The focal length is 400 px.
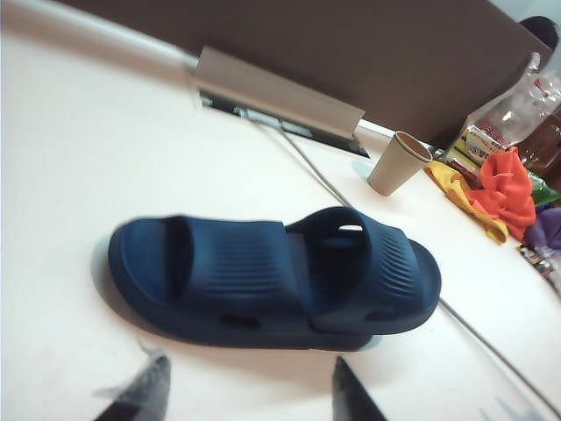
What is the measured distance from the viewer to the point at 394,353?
0.438m

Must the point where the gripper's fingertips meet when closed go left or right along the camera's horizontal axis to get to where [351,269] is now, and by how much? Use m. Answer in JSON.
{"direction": "right", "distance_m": 0.069}

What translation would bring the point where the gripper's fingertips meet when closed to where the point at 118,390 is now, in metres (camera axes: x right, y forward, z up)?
(-0.104, 0.172, -0.082)

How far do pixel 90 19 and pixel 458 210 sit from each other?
2.546 ft

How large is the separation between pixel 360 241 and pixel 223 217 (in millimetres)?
162

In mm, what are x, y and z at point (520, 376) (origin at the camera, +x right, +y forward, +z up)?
(305, 524, -217)

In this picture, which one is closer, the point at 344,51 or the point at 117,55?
the point at 117,55

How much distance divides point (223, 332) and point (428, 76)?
2.484 feet

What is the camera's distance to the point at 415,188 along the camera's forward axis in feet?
2.731

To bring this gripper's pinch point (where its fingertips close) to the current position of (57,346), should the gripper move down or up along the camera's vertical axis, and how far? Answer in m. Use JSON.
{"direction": "down", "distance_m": 0.052}

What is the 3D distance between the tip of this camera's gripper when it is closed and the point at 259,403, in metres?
0.245

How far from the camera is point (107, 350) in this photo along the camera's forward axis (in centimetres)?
28.3

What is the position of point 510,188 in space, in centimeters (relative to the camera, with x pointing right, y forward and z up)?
(49.5, 89.0, 5.2)

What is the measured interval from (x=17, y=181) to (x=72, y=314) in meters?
0.139

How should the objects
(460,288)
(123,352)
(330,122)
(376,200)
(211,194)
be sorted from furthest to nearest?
(330,122) > (376,200) > (460,288) > (211,194) > (123,352)

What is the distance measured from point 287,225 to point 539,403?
1.338 ft

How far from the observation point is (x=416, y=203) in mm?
779

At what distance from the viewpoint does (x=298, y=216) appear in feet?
1.754

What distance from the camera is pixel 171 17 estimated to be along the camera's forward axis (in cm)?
62.9

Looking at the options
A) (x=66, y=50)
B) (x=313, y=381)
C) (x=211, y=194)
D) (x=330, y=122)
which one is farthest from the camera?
(x=330, y=122)

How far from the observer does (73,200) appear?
36.3 centimetres

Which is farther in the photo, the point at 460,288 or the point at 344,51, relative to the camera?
the point at 344,51

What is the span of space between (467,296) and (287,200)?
0.318 meters

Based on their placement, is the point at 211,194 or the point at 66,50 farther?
the point at 66,50

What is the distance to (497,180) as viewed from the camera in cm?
89.6

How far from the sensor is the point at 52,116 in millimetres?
429

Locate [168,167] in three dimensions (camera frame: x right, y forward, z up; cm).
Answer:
(-14.0, 46.9, 5.2)
